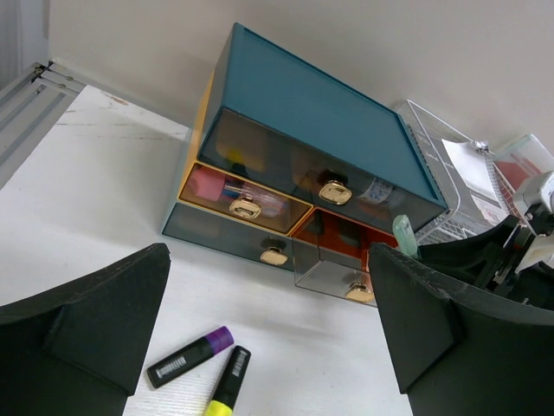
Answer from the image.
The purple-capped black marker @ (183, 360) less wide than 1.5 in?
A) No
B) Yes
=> B
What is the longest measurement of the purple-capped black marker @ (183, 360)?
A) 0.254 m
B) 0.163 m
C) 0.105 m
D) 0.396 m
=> C
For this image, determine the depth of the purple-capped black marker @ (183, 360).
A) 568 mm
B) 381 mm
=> B
